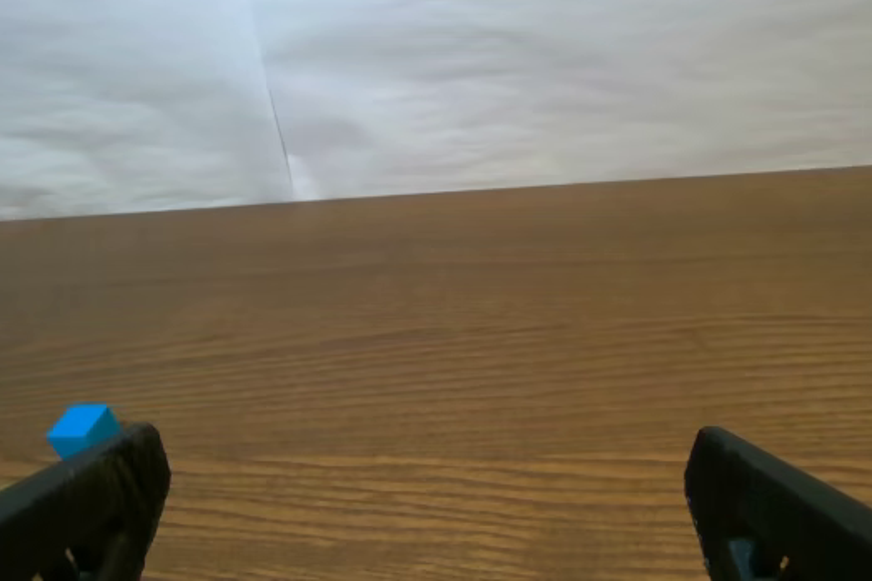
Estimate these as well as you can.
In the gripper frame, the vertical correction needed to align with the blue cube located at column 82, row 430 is 6 inches down.
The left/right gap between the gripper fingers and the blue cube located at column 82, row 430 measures 8 inches left.
